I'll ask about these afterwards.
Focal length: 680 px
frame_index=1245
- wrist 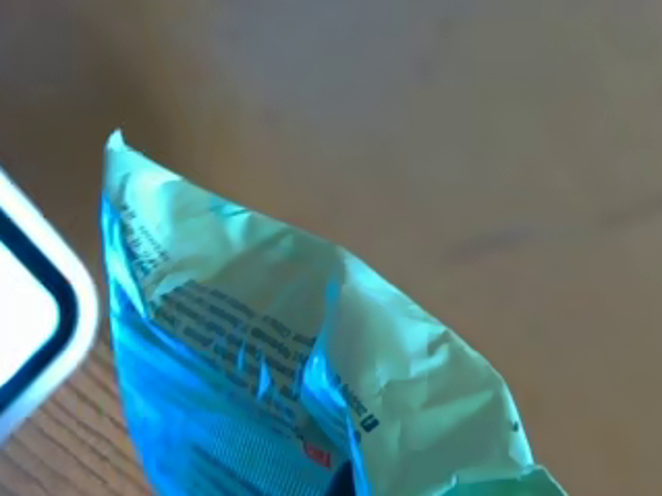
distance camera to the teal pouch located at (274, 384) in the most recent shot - 4.0 inches
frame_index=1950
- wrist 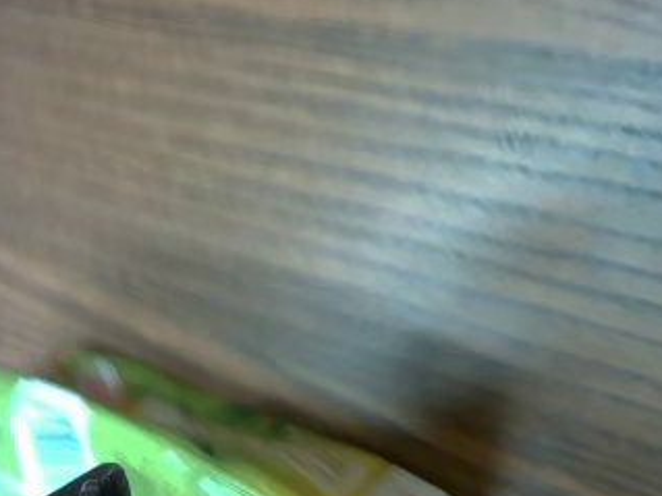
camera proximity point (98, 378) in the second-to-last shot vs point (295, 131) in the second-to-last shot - Point (295, 131) in the second-to-last shot
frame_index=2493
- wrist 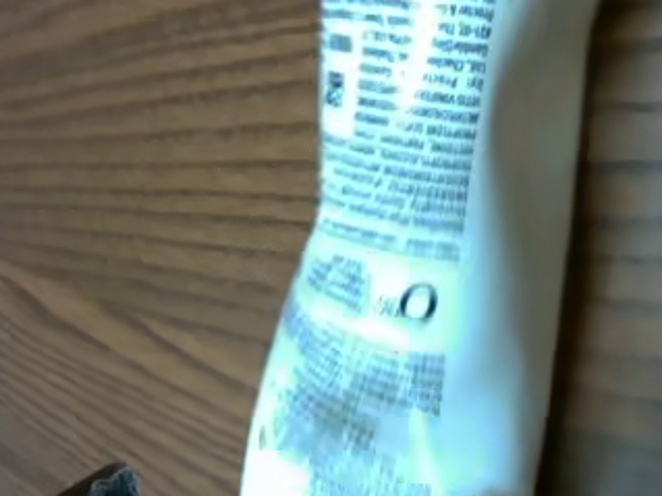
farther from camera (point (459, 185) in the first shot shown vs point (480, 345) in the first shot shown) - Point (480, 345) in the first shot shown
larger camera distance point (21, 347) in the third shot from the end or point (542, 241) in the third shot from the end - Point (542, 241) in the third shot from the end
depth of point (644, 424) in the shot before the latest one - 6.9 inches
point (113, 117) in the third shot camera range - 8.0 inches
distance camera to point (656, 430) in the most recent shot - 4.4 inches
